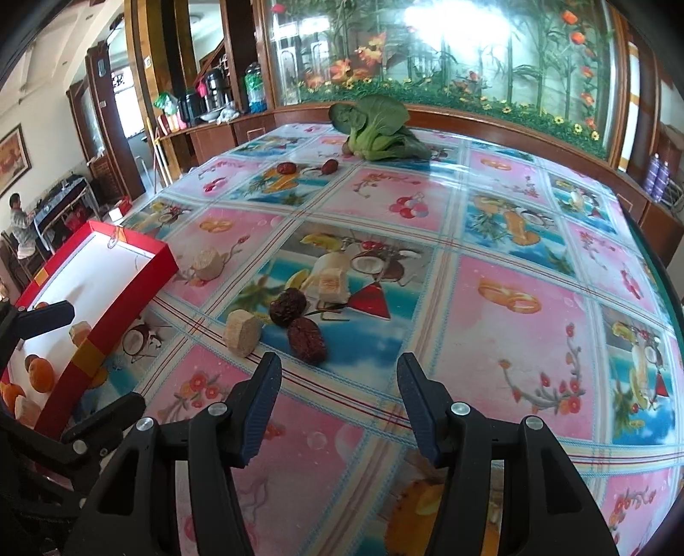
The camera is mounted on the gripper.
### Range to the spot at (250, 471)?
Depth: 3.9 in.

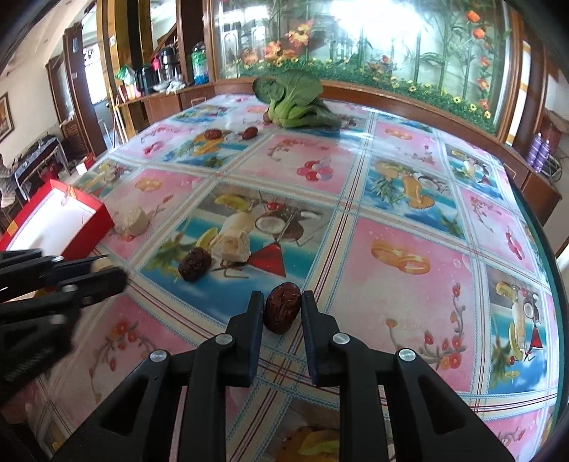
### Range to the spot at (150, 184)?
Depth: 9.1 in.

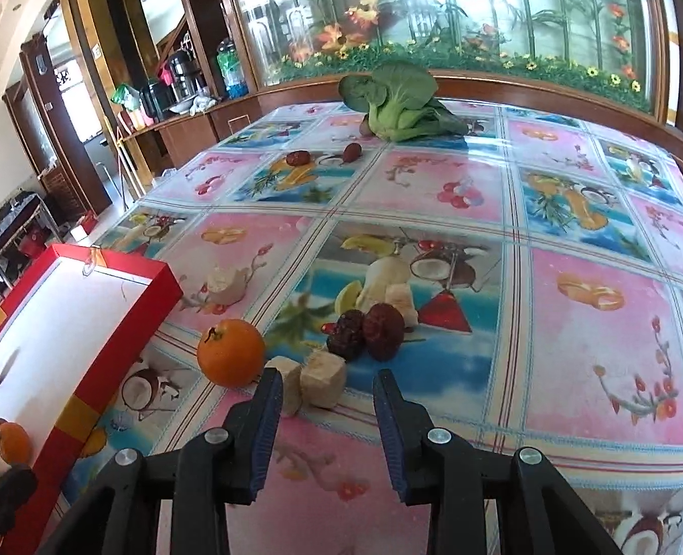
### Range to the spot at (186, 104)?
Depth: 47.2 in.

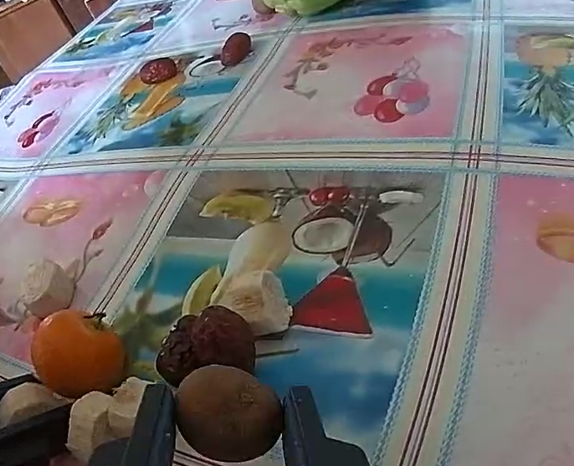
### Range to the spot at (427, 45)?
Depth: 11.2 in.

